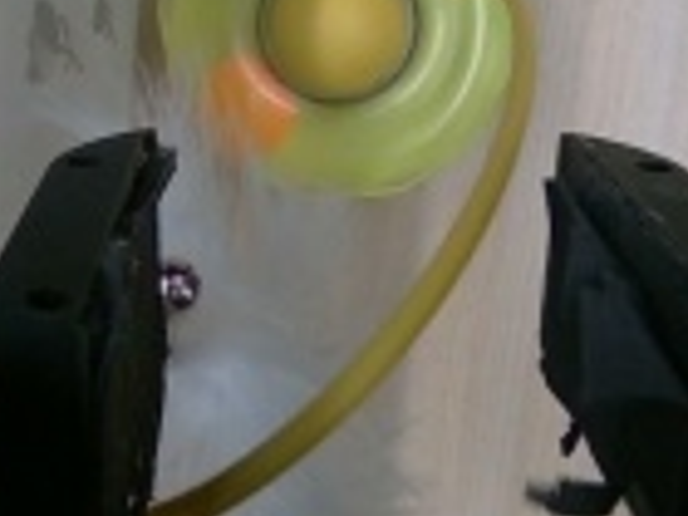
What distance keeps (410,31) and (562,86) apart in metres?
0.071

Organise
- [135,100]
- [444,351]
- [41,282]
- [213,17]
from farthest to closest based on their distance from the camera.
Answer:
[444,351], [135,100], [213,17], [41,282]

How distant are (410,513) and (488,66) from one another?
14.8 centimetres

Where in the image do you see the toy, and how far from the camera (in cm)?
(346, 22), 24.2 cm

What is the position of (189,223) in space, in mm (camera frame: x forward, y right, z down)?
(315, -46, -11)

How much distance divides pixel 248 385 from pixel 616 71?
0.141 m

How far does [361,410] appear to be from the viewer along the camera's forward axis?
328 mm

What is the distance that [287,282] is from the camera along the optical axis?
31.9cm

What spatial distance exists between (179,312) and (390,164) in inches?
3.70

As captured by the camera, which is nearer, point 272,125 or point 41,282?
point 41,282

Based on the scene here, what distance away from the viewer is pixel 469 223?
311mm

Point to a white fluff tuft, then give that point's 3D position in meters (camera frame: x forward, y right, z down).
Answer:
[331,498], at (0.335, -0.005, 0.073)

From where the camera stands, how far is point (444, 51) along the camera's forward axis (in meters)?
0.250

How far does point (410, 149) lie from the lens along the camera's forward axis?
0.855 feet

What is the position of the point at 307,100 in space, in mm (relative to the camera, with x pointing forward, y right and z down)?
(253, -9, -38)

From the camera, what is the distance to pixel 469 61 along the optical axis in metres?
0.251

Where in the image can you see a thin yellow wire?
(454, 243)

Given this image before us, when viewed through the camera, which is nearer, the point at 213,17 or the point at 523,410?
the point at 213,17

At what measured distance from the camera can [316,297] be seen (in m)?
0.319

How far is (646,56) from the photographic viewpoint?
298 mm
